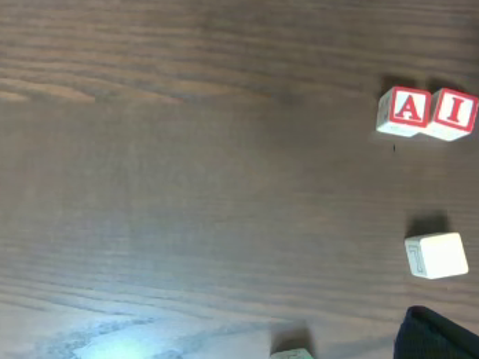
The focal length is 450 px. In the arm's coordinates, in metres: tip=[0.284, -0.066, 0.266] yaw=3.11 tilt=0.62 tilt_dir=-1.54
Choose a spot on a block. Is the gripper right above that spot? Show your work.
Block: pixel (435, 251)
Where the gripper would land: (199, 266)
Offset right in the picture ~ 0.176 m
Offset up in the picture ~ 0.014 m
Picture right, in the arm's axes = (cos(yaw), sin(yaw)) = (cos(3.11), sin(3.11)) = (-1.000, 0.032)
Picture up, in the arm's axes = (-sin(yaw), cos(yaw)) = (-0.032, -1.000)
Move = offset right * picture right + offset up * picture up = 0.176 * (-1.000, 0.032) + 0.014 * (-0.032, -1.000) = (-0.176, -0.008) m
New position = tip + move = (0.284, -0.066) + (-0.176, -0.008) = (0.108, -0.074) m
Distance to move = sqrt((-0.176)**2 + (-0.008)**2) = 0.176 m
Lined up (within 0.02 m)? 0.176 >= 0.02, so no
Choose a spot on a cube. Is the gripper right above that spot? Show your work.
Cube: pixel (405, 105)
Where the gripper would land: (199, 266)
Offset right in the picture ~ 0.160 m
Offset up in the picture ~ 0.125 m
Picture right, in the arm's axes = (cos(yaw), sin(yaw)) = (cos(3.11), sin(3.11)) = (-1.000, 0.032)
Picture up, in the arm's axes = (-sin(yaw), cos(yaw)) = (-0.032, -1.000)
Move = offset right * picture right + offset up * picture up = 0.160 * (-1.000, 0.032) + 0.125 * (-0.032, -1.000) = (-0.164, -0.120) m
New position = tip + move = (0.284, -0.066) + (-0.164, -0.120) = (0.120, -0.186) m
Distance to move = sqrt((-0.164)**2 + (-0.120)**2) = 0.203 m
Lined up (within 0.02 m)? 0.203 >= 0.02, so no
